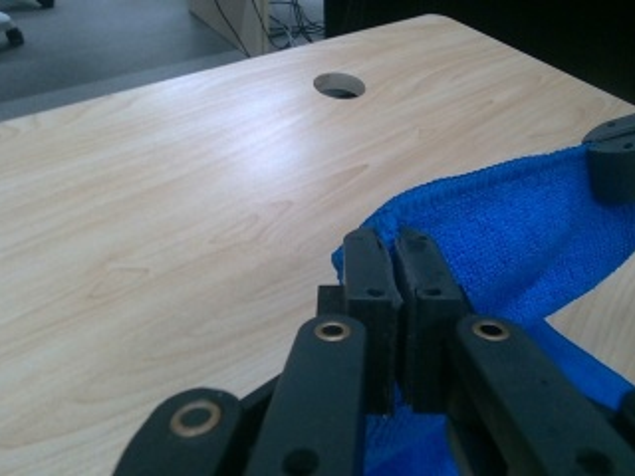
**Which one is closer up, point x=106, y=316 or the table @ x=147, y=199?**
point x=106, y=316

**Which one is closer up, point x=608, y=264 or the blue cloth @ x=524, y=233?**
blue cloth @ x=524, y=233

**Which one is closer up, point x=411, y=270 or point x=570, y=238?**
point x=411, y=270

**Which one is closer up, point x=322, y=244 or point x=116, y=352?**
point x=116, y=352

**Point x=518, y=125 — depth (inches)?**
15.1

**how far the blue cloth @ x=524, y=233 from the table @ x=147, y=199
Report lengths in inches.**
9.3

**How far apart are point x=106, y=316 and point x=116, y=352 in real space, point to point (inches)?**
0.9

